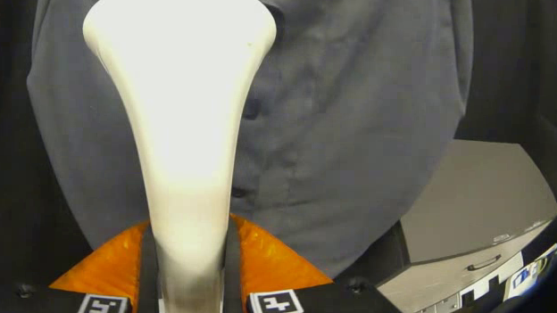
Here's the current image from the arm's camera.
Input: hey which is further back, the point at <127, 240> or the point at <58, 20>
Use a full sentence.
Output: Of the point at <127, 240> and the point at <58, 20>, the one with the larger depth is the point at <58, 20>.
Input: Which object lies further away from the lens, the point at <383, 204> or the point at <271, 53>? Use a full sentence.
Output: Between the point at <383, 204> and the point at <271, 53>, the object deeper in the scene is the point at <383, 204>.
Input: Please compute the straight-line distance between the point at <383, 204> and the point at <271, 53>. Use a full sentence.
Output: A string stretched from the point at <383, 204> to the point at <271, 53> would measure 23.3 centimeters.
